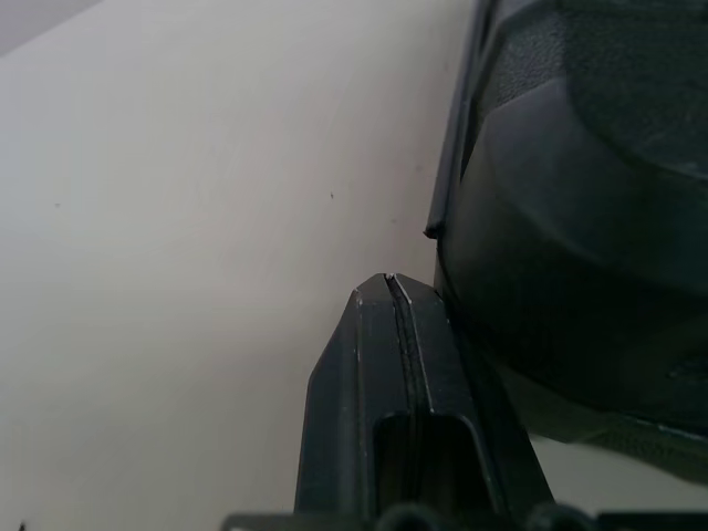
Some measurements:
the spot at (331,189) → the spot at (429,388) length (cm) = 8.3
the spot at (331,189) depth from viewpoint (cm) = 13.1
range to the spot at (507,81) (cm) = 7.2
point-to-point distance the spot at (472,381)–the spot at (507,81) (cm) = 4.9
the spot at (429,349) depth (cm) = 6.6
depth separation the spot at (472,381) to the spot at (342,212) (cm) = 6.1
range to the spot at (429,388) (cm) = 6.0
depth to the spot at (510,81) (cm) = 7.1
